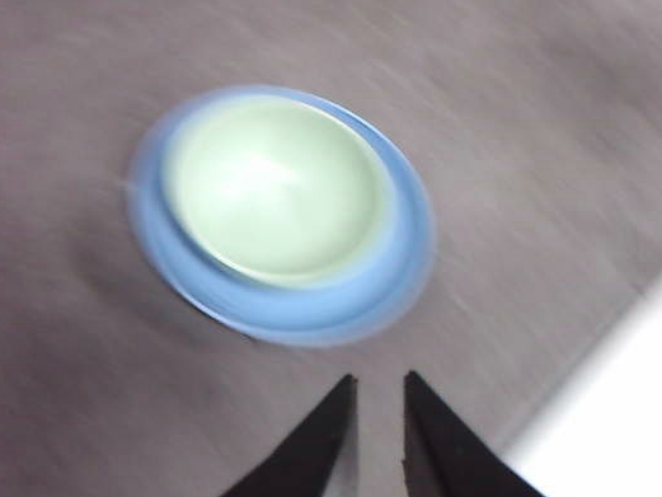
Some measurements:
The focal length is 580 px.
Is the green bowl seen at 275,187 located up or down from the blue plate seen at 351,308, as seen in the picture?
Up
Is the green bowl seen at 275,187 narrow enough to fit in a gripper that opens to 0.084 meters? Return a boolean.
False
